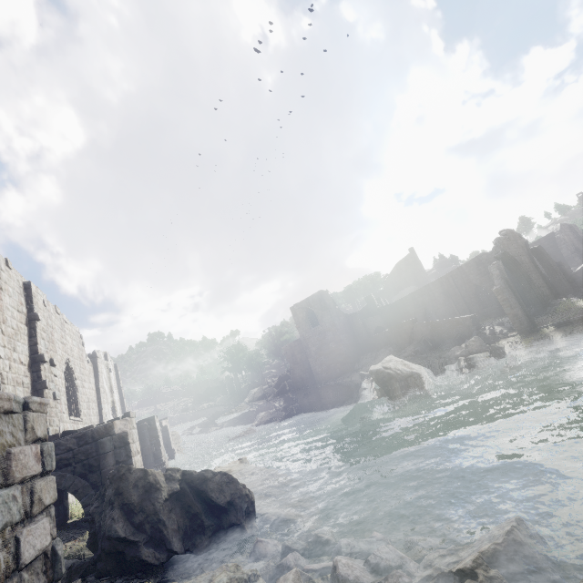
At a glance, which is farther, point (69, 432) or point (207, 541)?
point (69, 432)

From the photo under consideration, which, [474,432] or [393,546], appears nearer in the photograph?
[393,546]

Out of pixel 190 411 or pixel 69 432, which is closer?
pixel 69 432

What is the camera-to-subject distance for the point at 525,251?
26.1 m

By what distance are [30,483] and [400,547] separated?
687 cm

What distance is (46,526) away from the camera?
4422 mm

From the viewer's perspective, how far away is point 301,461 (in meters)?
15.6

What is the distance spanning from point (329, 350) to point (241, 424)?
14387 mm

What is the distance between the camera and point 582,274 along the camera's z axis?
85.9ft

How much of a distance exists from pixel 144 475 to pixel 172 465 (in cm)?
1692

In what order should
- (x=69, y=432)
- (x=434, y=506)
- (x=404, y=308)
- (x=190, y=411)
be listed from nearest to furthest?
(x=434, y=506), (x=69, y=432), (x=404, y=308), (x=190, y=411)

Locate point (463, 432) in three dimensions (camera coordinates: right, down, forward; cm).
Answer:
(785, 643, 1332)

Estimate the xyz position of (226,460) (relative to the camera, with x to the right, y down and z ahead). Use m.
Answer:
(-3.90, 10.13, 17.47)

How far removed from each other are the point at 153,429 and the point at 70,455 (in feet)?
32.7

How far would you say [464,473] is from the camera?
942 centimetres

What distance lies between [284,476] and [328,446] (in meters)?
7.13

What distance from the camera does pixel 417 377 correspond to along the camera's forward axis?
20469 mm

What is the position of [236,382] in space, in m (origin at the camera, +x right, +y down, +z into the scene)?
(-12.01, 19.75, 63.53)

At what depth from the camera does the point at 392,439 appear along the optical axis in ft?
51.0

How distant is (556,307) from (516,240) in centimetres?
734

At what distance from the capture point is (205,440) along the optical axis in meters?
31.3

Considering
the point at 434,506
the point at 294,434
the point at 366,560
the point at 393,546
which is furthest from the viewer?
the point at 294,434

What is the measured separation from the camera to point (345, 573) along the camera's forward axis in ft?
15.4
